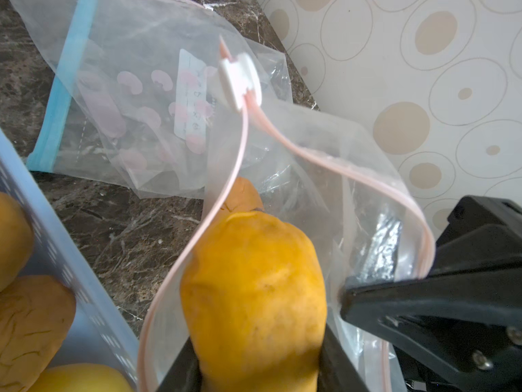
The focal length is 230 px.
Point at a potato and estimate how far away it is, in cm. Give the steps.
Pixel: (253, 285)
Endpoints: (183, 310), (327, 310)
Span in pixels = 327 − 183 = 144 px
Real span ≈ 4.8 cm
Distance from the camera = focal length × real span ÷ span in pixels = 230 × 4.8 ÷ 144 = 7.7 cm
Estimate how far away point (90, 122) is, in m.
0.21
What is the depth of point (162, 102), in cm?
26.3
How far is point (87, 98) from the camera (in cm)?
21.6
